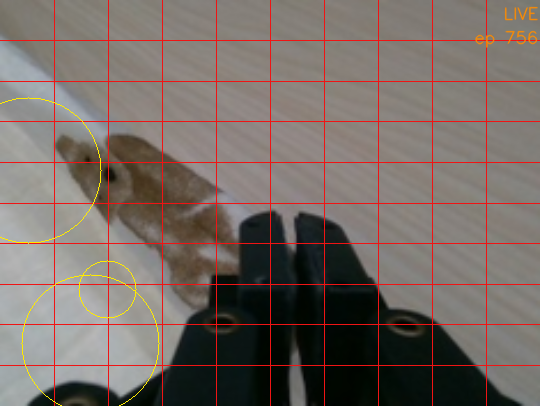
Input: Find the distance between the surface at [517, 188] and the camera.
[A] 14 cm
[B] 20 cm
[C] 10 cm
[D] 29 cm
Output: [B] 20 cm
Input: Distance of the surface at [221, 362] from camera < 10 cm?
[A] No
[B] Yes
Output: [B] Yes
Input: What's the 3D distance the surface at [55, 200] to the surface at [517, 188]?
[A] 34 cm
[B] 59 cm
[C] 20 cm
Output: [C] 20 cm
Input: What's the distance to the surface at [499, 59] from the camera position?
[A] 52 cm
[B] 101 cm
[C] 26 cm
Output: [C] 26 cm
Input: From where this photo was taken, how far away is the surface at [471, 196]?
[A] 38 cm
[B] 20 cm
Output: [B] 20 cm
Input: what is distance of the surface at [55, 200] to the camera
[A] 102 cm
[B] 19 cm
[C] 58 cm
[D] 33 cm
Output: [B] 19 cm
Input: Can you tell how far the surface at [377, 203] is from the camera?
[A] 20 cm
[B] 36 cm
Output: [A] 20 cm
